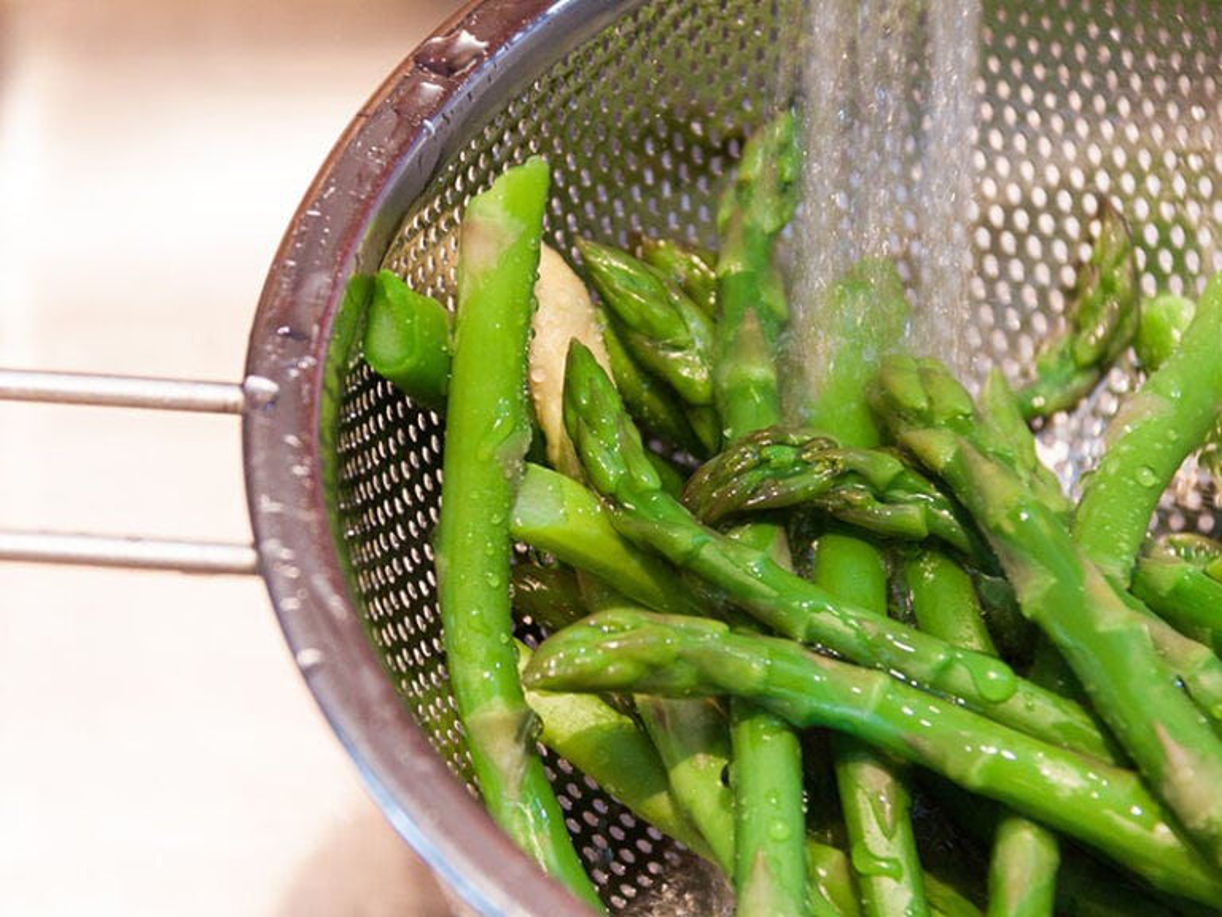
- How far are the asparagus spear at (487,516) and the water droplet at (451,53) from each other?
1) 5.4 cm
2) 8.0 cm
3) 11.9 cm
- 2
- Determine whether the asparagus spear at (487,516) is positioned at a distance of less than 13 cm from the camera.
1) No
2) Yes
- 1
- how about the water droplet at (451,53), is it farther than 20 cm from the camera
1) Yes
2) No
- 1
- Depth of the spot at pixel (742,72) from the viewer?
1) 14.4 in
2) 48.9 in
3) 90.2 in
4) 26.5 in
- 1
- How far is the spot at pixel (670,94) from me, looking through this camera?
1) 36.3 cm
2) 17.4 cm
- 1
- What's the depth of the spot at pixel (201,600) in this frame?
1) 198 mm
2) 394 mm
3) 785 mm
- 2
